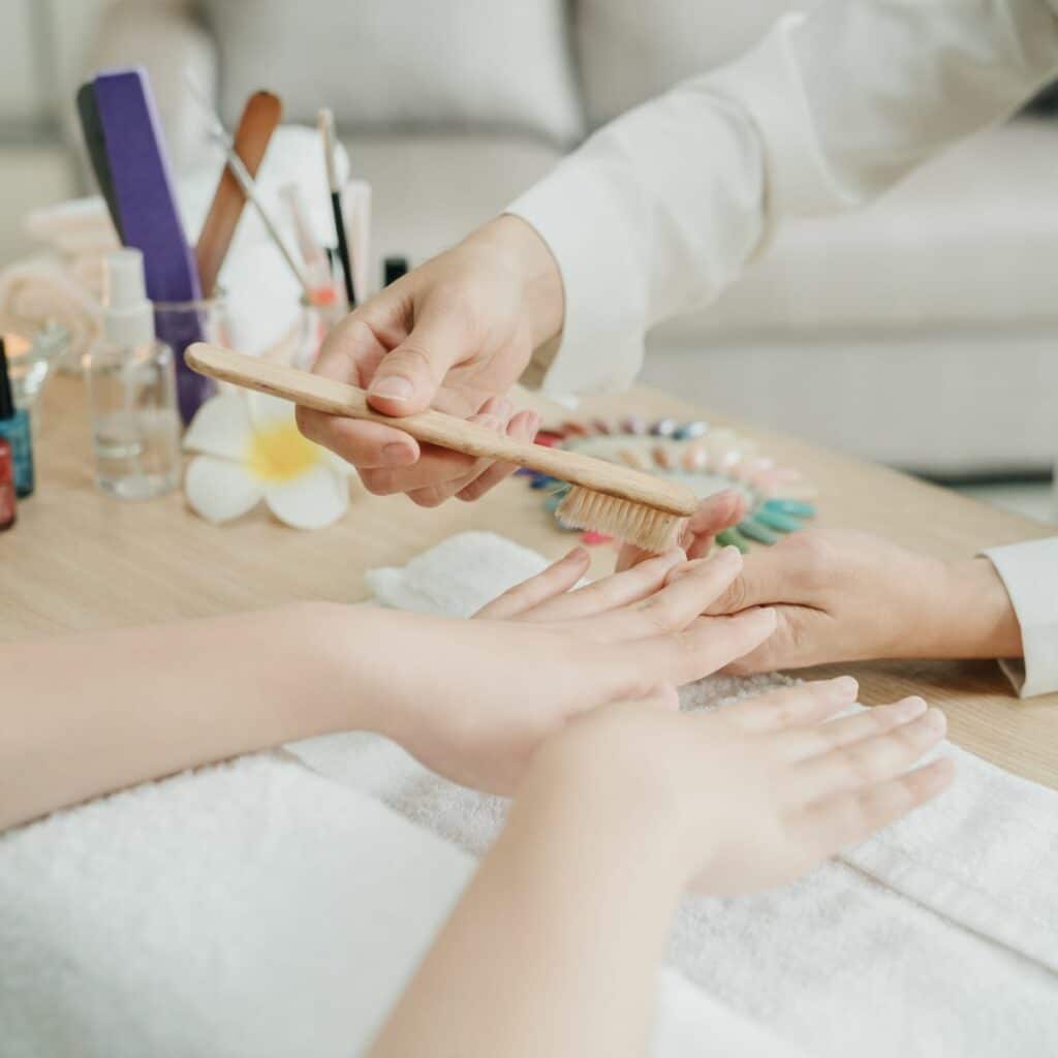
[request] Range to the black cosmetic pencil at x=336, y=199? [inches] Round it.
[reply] 42 inches.
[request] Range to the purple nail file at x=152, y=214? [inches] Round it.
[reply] 41 inches.
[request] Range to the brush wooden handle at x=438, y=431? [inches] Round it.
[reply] 32 inches.
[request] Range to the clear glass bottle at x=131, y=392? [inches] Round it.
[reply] 41 inches.
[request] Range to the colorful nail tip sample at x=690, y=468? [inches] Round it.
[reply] 41 inches.
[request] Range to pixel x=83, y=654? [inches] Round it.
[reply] 31 inches.
